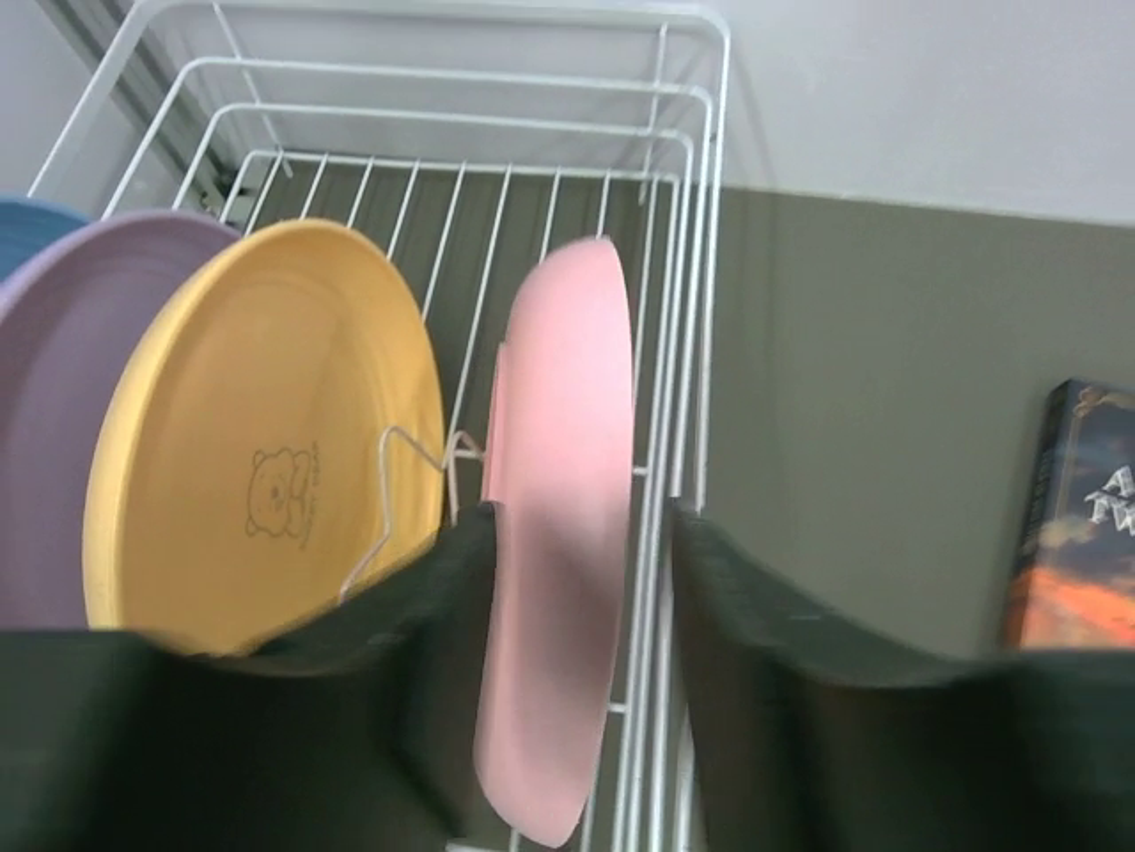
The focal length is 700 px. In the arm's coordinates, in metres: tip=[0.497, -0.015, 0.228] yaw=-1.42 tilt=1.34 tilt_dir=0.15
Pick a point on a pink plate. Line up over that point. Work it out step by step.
Pink plate: at (564, 391)
Where the gripper would land: (580, 516)
Error right in the image ≈ -0.004 m
Error up in the image ≈ 0.023 m
Image right, in the arm's axes = (cos(yaw), sin(yaw)) = (cos(-1.42), sin(-1.42)) = (0.150, -0.989)
Image up, in the arm's axes = (-sin(yaw), cos(yaw)) = (0.989, 0.150)
Move = error right × image right + error up × image up = -0.004 × (0.150, -0.989) + 0.023 × (0.989, 0.150) = (0.022, 0.007) m
Goal = tip + move = (0.497, -0.015) + (0.022, 0.007) = (0.519, -0.008) m
Length of the move = √(0.022² + 0.007²) = 0.023 m
Lined up before the move (within 0.02 m)? 0.023 ≥ 0.02, so no
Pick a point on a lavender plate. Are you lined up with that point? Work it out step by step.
Lavender plate: at (62, 357)
Where the gripper would land: (580, 516)
Error right in the image ≈ -0.167 m
Error up in the image ≈ 0.068 m
Image right, in the arm's axes = (cos(yaw), sin(yaw)) = (cos(-1.42), sin(-1.42)) = (0.150, -0.989)
Image up, in the arm's axes = (-sin(yaw), cos(yaw)) = (0.989, 0.150)
Move = error right × image right + error up × image up = -0.167 × (0.150, -0.989) + 0.068 × (0.989, 0.150) = (0.042, 0.175) m
Goal = tip + move = (0.497, -0.015) + (0.042, 0.175) = (0.539, 0.160) m
Length of the move = √(0.042² + 0.175²) = 0.180 m
Lined up (within 0.02 m)? 0.180 ≥ 0.02, so no
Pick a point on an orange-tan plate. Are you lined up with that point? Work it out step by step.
Orange-tan plate: at (266, 442)
Where the gripper would land: (580, 516)
Error right in the image ≈ -0.114 m
Error up in the image ≈ 0.056 m
Image right, in the arm's axes = (cos(yaw), sin(yaw)) = (cos(-1.42), sin(-1.42)) = (0.150, -0.989)
Image up, in the arm's axes = (-sin(yaw), cos(yaw)) = (0.989, 0.150)
Move = error right × image right + error up × image up = -0.114 × (0.150, -0.989) + 0.056 × (0.989, 0.150) = (0.038, 0.121) m
Goal = tip + move = (0.497, -0.015) + (0.038, 0.121) = (0.535, 0.106) m
Length of the move = √(0.038² + 0.121²) = 0.127 m
Lined up (within 0.02 m)? 0.127 ≥ 0.02, so no
